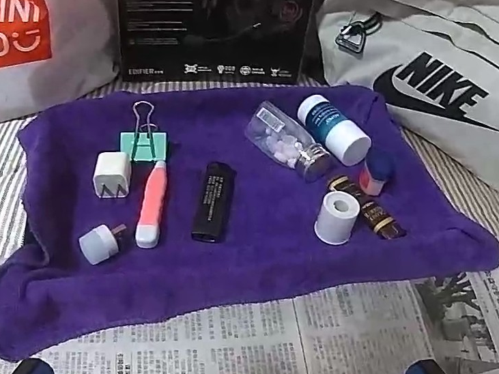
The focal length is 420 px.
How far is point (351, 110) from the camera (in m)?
0.410
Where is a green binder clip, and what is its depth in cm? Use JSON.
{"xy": [143, 141], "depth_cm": 35.3}
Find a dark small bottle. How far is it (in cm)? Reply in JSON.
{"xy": [373, 209], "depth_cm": 33.0}
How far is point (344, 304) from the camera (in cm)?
28.9
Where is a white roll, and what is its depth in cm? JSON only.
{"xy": [334, 217], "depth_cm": 29.9}
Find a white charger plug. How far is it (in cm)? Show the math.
Pixel: (108, 173)
Opposite edges: (112, 151), (112, 198)
Apparent span = 198 − 151 = 47 px
Real span ≈ 3.8 cm
Distance = focal length × real span / apparent span = 420 × 3.8 / 47 = 34.0 cm
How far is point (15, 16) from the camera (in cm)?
28.9
